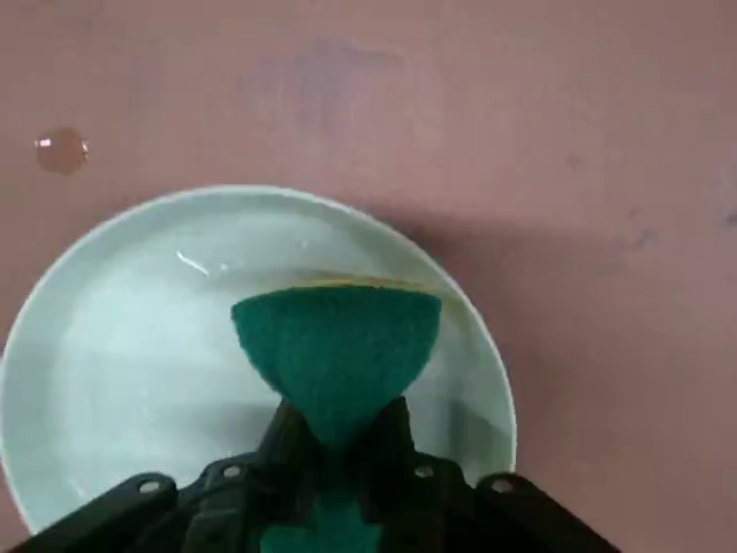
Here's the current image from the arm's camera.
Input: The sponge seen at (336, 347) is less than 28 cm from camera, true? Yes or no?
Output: yes
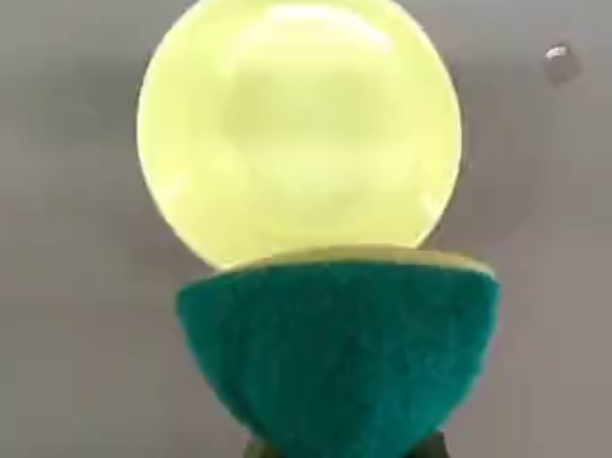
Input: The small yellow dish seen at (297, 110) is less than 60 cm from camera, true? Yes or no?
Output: yes
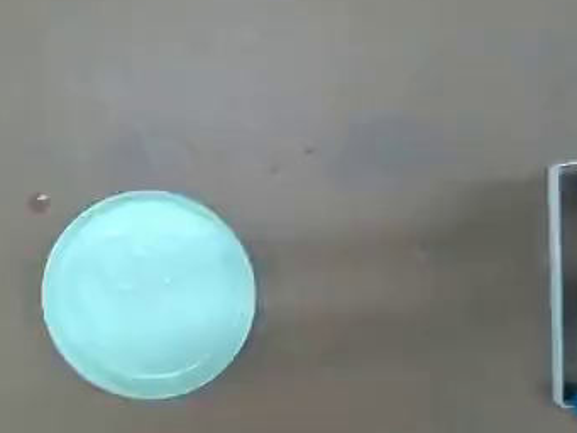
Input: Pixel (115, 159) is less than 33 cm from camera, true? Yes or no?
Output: no
